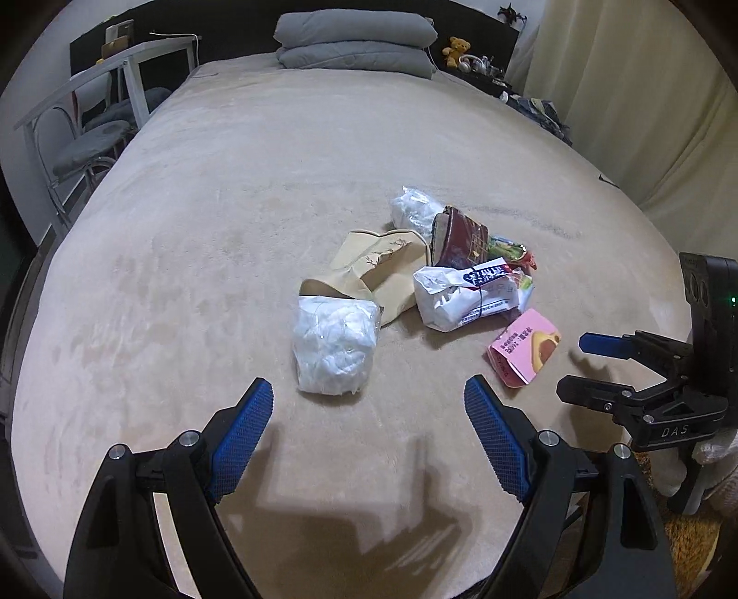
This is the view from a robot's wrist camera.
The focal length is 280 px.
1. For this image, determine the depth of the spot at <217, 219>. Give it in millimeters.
223
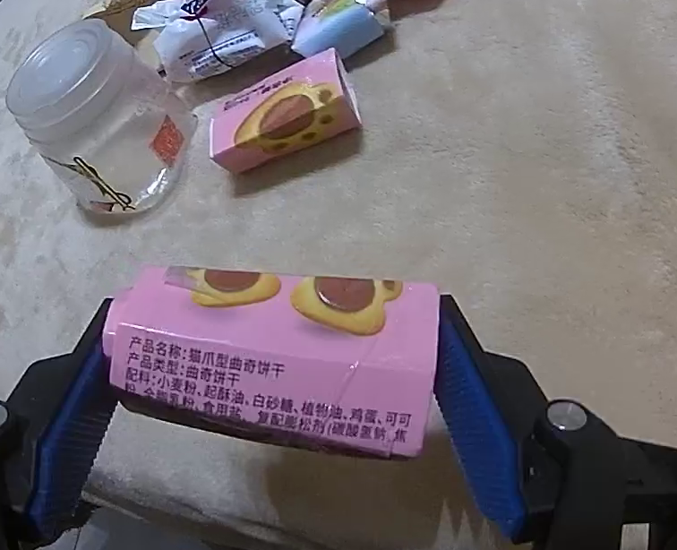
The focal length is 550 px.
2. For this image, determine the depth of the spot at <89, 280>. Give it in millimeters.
238
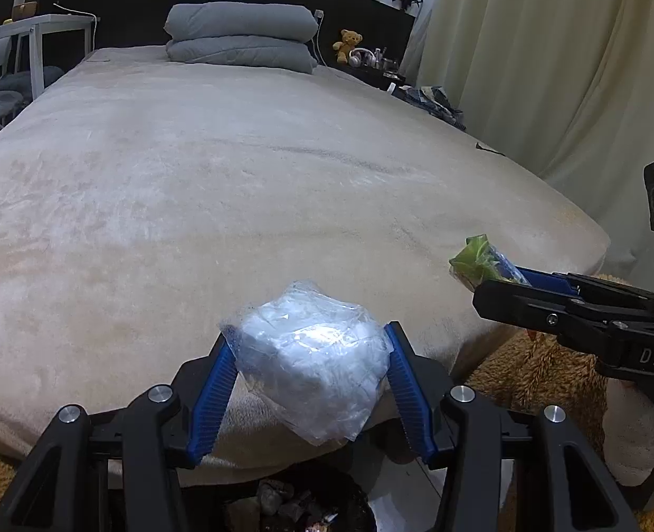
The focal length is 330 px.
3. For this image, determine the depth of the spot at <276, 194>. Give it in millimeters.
354
